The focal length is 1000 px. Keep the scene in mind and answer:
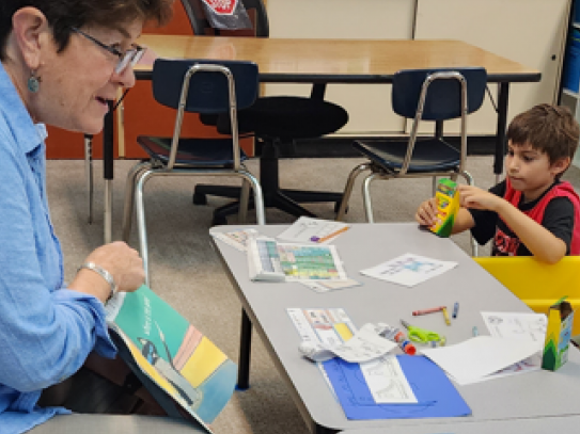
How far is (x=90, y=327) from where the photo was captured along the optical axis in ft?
4.65

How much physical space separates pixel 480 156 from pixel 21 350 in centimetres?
425

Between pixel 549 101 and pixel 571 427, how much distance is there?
4.04 metres

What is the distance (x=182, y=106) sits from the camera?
317cm

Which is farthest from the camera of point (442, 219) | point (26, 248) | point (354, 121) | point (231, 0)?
point (354, 121)

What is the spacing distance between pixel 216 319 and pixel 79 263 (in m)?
0.71

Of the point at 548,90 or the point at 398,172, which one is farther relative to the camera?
the point at 548,90

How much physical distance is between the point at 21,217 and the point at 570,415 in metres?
0.99

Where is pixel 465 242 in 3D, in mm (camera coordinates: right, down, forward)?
(705, 104, 3988)

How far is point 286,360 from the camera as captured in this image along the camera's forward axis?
1.85m

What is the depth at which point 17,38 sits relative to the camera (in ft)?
4.48

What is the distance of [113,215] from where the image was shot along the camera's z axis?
4.13 metres

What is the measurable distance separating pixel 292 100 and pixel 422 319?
2.12 metres

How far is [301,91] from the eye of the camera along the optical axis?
4.92 metres

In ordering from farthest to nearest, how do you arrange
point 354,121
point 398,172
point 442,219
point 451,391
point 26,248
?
1. point 354,121
2. point 398,172
3. point 442,219
4. point 451,391
5. point 26,248

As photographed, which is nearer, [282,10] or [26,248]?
[26,248]

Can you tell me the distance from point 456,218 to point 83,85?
4.84ft

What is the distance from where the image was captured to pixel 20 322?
4.18 ft

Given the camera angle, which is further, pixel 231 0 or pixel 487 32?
pixel 487 32

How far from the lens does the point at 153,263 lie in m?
3.66

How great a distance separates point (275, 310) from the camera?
6.81 ft

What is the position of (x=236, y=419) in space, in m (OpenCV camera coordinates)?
(-0.14, 0.53, 2.59)

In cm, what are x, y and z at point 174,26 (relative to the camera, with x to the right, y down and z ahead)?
(-55, -91, 486)
